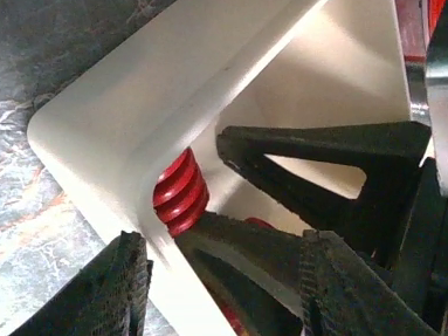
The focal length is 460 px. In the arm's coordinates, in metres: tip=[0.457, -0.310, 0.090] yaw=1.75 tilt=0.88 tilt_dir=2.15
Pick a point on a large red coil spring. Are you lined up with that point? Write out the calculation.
Large red coil spring: pixel (180, 193)
Spot straight below the gripper: (52, 197)
Gap right in the picture ≈ 0.022 m
Gap up in the picture ≈ 0.004 m
Picture right, in the arm's axes = (cos(yaw), sin(yaw)) = (cos(1.75), sin(1.75)) = (-0.178, 0.984)
Picture up, in the arm's axes = (-sin(yaw), cos(yaw)) = (-0.984, -0.178)
Move = gap right · picture right + gap up · picture up = 0.022 · (-0.178, 0.984) + 0.004 · (-0.984, -0.178) = (-0.008, 0.021) m
New position = tip + move = (0.457, -0.310) + (-0.008, 0.021) = (0.449, -0.289) m
Length of the move = √((-0.008)² + 0.021²) = 0.022 m
Lined up (within 0.02 m)? 0.022 ≥ 0.02, so no
